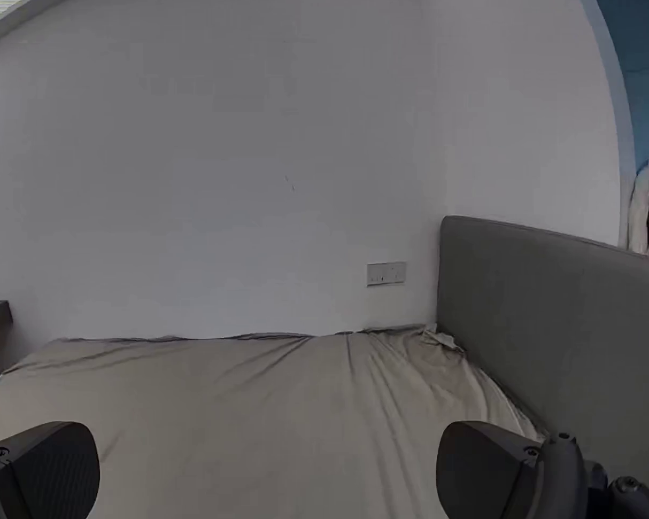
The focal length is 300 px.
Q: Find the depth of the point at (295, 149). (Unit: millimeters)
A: 1153 millimeters
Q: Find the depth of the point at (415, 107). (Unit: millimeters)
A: 1191 millimeters
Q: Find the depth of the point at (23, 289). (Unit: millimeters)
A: 1033 millimeters
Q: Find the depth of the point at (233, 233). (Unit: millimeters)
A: 1175 millimeters
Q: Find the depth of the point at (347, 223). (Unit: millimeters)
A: 1242 millimeters
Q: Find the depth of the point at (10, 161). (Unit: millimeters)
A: 899 millimeters
